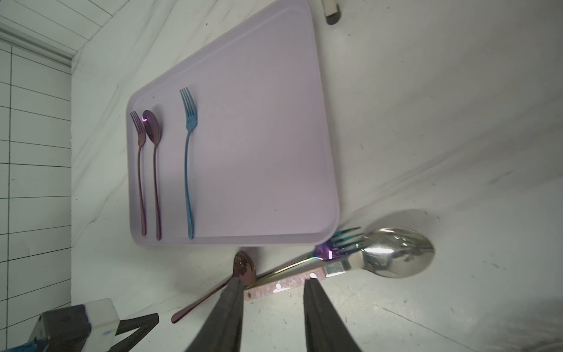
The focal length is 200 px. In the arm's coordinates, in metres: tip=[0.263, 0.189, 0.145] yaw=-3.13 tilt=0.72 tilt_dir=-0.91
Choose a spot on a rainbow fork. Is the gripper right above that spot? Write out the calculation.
Rainbow fork: at (325, 251)
Spot straight below the gripper: (333, 238)
Error right in the image: about -0.008 m
Error up in the image: about -0.013 m
Image right, in the arm's axes = (cos(yaw), sin(yaw)) = (cos(-3.13), sin(-3.13)) = (-1.000, -0.012)
Image up, in the arm's axes = (-sin(yaw), cos(yaw)) = (0.012, -1.000)
Move = error right * image right + error up * image up = -0.008 * (-1.000, -0.012) + (-0.013) * (0.012, -1.000) = (0.008, 0.013) m
Goal = tip + move = (0.263, 0.189) + (0.008, 0.013) = (0.271, 0.202) m
Distance to move = sqrt(0.008^2 + 0.013^2) = 0.015 m
Lined up (within 0.02 m)? 0.015 < 0.02, so yes
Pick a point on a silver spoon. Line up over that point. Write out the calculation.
Silver spoon: at (395, 252)
Spot straight below the gripper: (333, 238)
Error right in the image: about 0.054 m
Error up in the image: about -0.002 m
Image right, in the arm's axes = (cos(yaw), sin(yaw)) = (cos(-3.13), sin(-3.13)) = (-1.000, -0.012)
Image up, in the arm's axes = (-sin(yaw), cos(yaw)) = (0.012, -1.000)
Move = error right * image right + error up * image up = 0.054 * (-1.000, -0.012) + (-0.002) * (0.012, -1.000) = (-0.054, 0.001) m
Goal = tip + move = (0.263, 0.189) + (-0.054, 0.001) = (0.209, 0.190) m
Distance to move = sqrt((-0.054)^2 + 0.001^2) = 0.054 m
Lined up before moving (within 0.02 m)? 0.054 >= 0.02, so no
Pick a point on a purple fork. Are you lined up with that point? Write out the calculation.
Purple fork: at (137, 121)
Spot straight below the gripper: (333, 238)
Error right in the image: about -0.371 m
Error up in the image: about 0.172 m
Image right, in the arm's axes = (cos(yaw), sin(yaw)) = (cos(-3.13), sin(-3.13)) = (-1.000, -0.012)
Image up, in the arm's axes = (-sin(yaw), cos(yaw)) = (0.012, -1.000)
Move = error right * image right + error up * image up = -0.371 * (-1.000, -0.012) + 0.172 * (0.012, -1.000) = (0.373, -0.168) m
Goal = tip + move = (0.263, 0.189) + (0.373, -0.168) = (0.636, 0.021) m
Distance to move = sqrt(0.373^2 + (-0.168)^2) = 0.409 m
Lined up (within 0.02 m)? 0.409 >= 0.02, so no
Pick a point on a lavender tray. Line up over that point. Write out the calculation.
Lavender tray: at (258, 137)
Spot straight below the gripper: (333, 238)
Error right in the image: about -0.092 m
Error up in the image: about 0.111 m
Image right, in the arm's axes = (cos(yaw), sin(yaw)) = (cos(-3.13), sin(-3.13)) = (-1.000, -0.012)
Image up, in the arm's axes = (-sin(yaw), cos(yaw)) = (0.012, -1.000)
Move = error right * image right + error up * image up = -0.092 * (-1.000, -0.012) + 0.111 * (0.012, -1.000) = (0.093, -0.110) m
Goal = tip + move = (0.263, 0.189) + (0.093, -0.110) = (0.356, 0.079) m
Distance to move = sqrt(0.093^2 + (-0.110)^2) = 0.144 m
Lined up before moving (within 0.02 m)? 0.144 >= 0.02, so no
